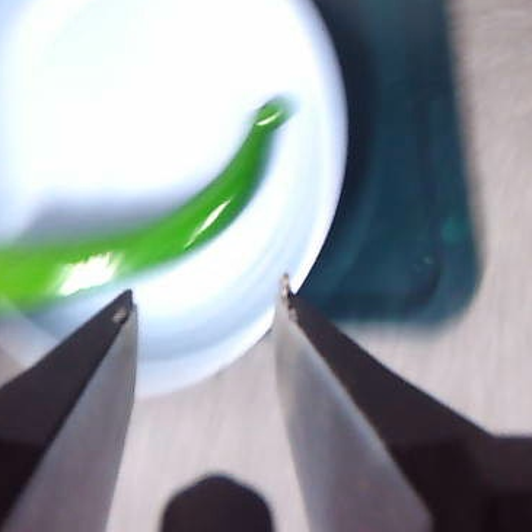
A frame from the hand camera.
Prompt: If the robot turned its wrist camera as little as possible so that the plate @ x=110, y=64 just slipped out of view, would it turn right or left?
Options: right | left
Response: right

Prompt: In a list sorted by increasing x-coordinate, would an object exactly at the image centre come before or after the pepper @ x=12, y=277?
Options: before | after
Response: after

